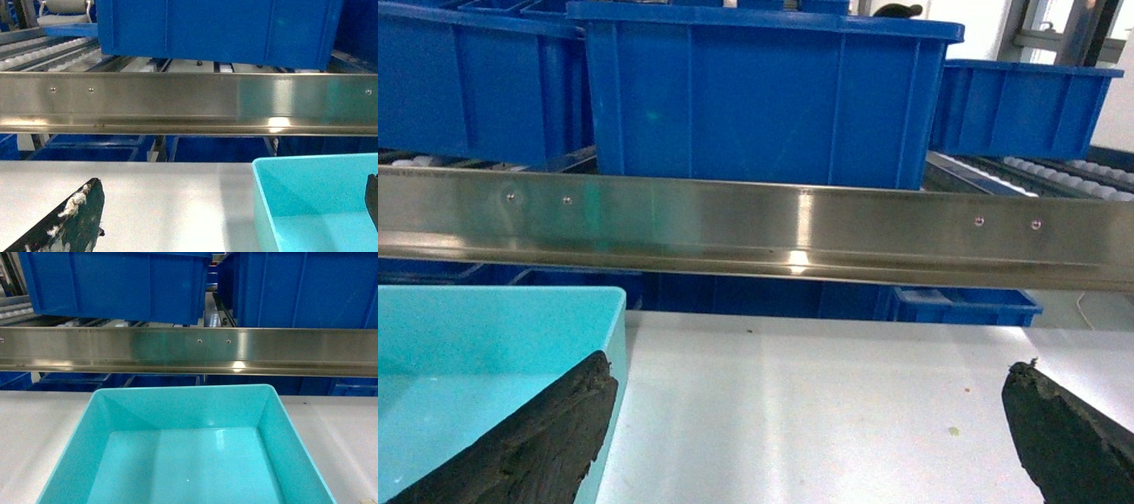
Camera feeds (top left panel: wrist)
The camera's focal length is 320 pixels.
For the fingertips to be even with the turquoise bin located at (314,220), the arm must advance 23.0 cm.
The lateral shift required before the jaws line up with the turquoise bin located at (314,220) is 13.9 cm to the right.
